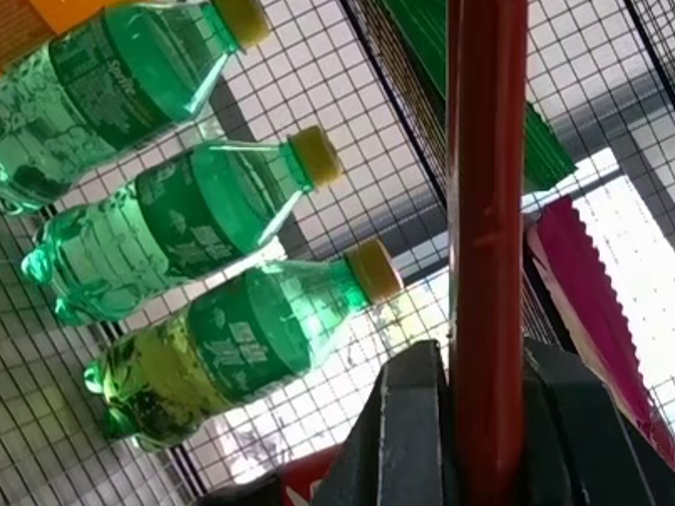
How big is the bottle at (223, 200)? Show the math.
Physical span ≈ 14.6 cm
Endpoints: (50, 284), (332, 148)
Span in the image = sqrt((332 - 50)^2 + (284 - 148)^2) = 313 px
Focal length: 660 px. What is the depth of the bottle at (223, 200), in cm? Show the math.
Distance from the camera = focal length * physical span / span in the image = 660 * 14.6 / 313 = 30.8 cm
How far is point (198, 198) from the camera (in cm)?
29.6
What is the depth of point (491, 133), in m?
0.07
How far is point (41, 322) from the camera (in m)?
0.30
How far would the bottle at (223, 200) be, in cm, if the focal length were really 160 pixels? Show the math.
Distance from the camera = focal length * physical span / span in the image = 160 * 14.6 / 313 = 7.5 cm
